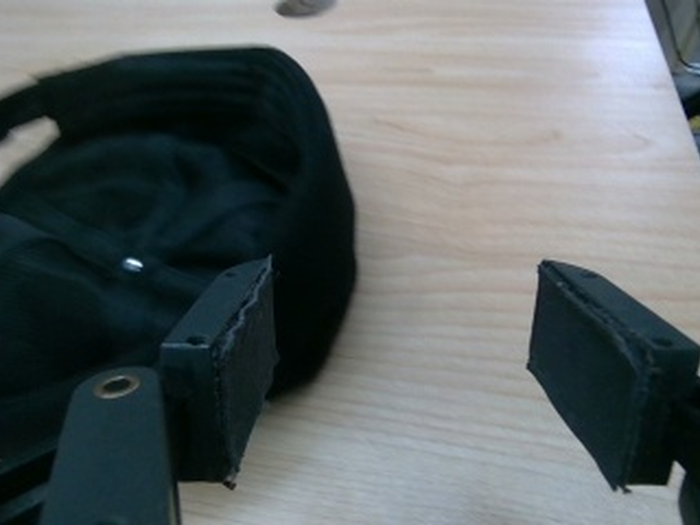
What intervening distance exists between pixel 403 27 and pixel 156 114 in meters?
0.192

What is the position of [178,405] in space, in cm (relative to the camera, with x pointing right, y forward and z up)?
(-2.5, 6.9, -2.1)

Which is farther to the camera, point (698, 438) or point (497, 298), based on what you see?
point (497, 298)

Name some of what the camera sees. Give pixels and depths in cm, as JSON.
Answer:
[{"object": "cap", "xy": [106, 243], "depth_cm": 20.9}]

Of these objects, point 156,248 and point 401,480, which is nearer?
point 401,480

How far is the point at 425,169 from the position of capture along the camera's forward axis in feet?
0.766

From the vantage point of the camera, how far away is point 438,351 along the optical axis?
6.66 inches

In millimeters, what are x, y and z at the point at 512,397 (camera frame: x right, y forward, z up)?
(54, 155, -44)

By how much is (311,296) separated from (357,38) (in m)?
0.243

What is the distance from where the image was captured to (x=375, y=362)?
169 mm

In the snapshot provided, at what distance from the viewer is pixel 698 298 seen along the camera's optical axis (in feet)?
0.560

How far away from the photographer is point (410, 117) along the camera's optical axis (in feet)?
0.867

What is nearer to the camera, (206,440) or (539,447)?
(206,440)

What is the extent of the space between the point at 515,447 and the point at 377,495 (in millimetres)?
44

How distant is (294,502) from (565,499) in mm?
78

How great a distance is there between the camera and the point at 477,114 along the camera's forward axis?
258mm

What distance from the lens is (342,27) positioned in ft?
1.136

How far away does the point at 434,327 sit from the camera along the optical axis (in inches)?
6.91
